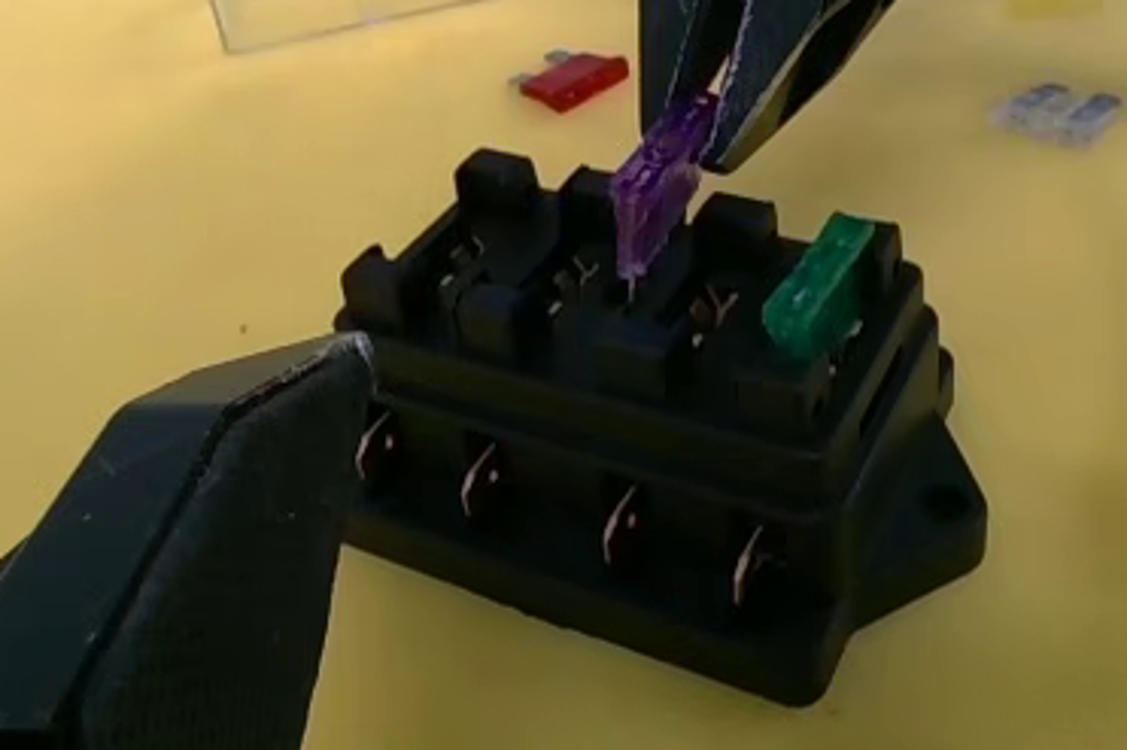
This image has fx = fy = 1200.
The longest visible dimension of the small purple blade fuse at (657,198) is 0.021 meters.
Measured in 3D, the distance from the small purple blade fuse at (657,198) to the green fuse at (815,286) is 0.021 meters.
